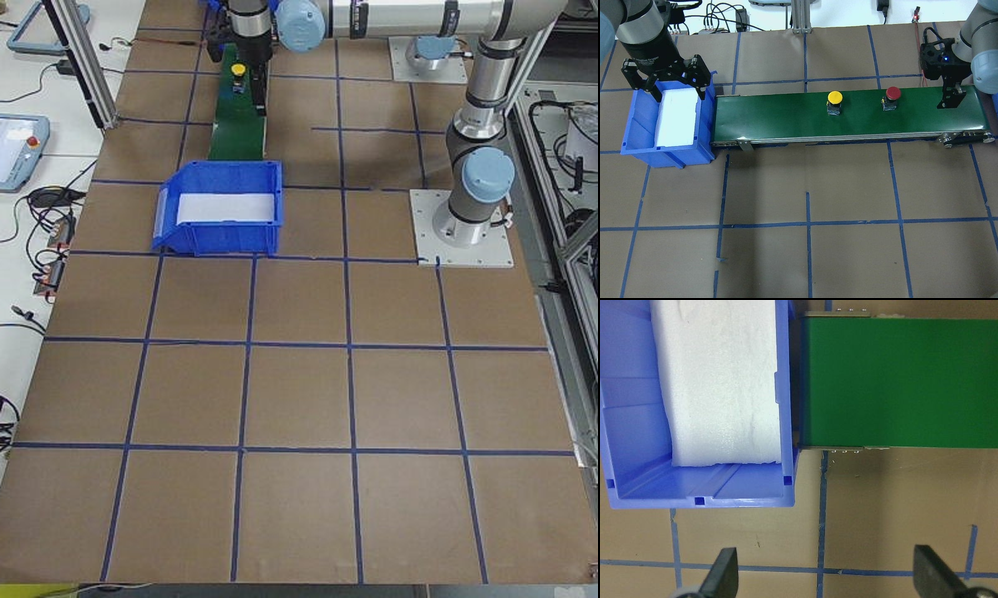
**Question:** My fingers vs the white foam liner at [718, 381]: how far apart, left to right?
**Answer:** Left by 0.123 m.

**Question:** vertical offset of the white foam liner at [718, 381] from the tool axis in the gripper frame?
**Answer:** Up by 0.123 m.

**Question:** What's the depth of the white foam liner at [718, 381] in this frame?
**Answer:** 0.383 m.

